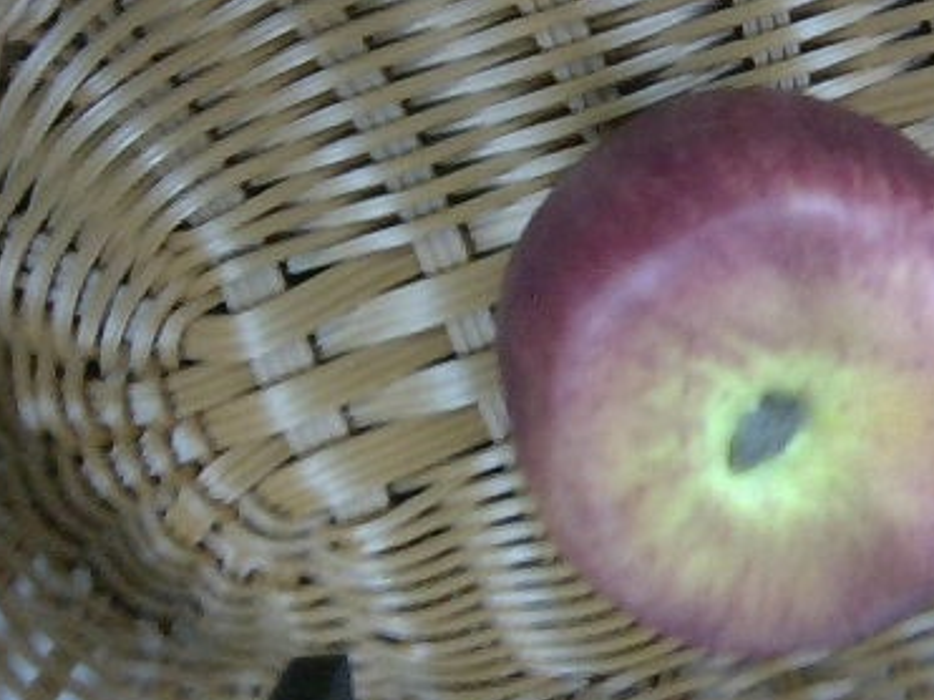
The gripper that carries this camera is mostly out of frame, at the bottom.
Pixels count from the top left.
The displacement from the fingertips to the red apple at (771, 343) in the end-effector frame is 7 millimetres right, 49 millimetres up and 15 millimetres back.
